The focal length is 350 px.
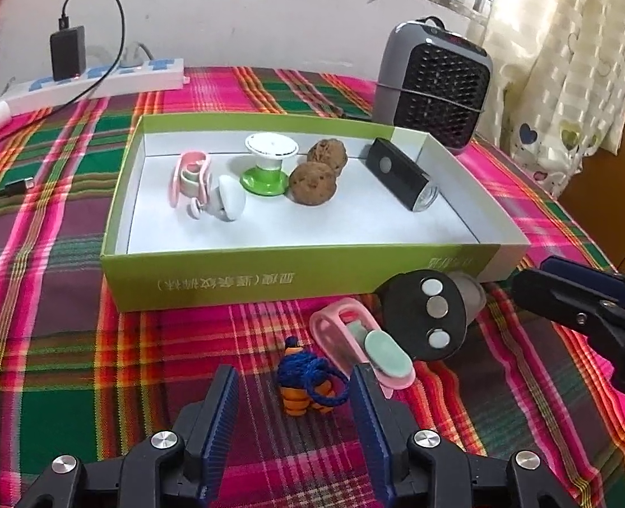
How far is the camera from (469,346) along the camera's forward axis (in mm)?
167

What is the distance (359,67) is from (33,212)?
603mm

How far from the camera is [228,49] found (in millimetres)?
501

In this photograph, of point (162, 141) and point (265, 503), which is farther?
point (162, 141)

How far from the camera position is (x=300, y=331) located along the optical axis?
15.3 cm

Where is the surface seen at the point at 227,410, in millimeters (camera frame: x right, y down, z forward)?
(-25, 46, 92)

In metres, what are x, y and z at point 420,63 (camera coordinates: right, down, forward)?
(0.100, -0.176, 0.272)

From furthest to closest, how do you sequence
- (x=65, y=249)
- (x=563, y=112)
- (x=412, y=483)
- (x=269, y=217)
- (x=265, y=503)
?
(x=563, y=112) → (x=269, y=217) → (x=65, y=249) → (x=265, y=503) → (x=412, y=483)

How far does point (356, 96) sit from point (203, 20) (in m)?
0.284

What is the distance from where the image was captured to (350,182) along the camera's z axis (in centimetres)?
25.7

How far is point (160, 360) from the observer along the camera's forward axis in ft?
0.416

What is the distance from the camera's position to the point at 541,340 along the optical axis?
18.4 cm

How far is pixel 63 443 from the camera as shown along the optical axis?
0.297ft

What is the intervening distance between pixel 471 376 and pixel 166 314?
0.151m

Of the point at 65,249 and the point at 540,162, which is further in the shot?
the point at 540,162

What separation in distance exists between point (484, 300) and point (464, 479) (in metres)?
0.131

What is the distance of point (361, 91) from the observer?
485mm

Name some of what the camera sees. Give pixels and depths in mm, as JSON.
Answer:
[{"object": "black flashlight", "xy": [401, 174], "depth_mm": 248}, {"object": "grey fan heater", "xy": [434, 84], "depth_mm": 285}, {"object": "pink clip", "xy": [364, 347], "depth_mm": 130}, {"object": "pink-and-white massager", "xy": [204, 185], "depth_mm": 192}, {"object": "green box", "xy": [238, 277], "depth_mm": 141}, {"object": "green-and-white stand", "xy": [269, 160], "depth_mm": 205}]
